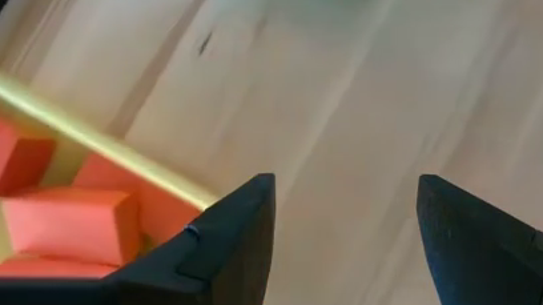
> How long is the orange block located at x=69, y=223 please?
About 62 millimeters.
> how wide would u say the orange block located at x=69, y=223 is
Just about 31 millimeters.
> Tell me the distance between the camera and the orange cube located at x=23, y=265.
Close to 195 millimeters.
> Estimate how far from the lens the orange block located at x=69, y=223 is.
189 millimeters from the camera.
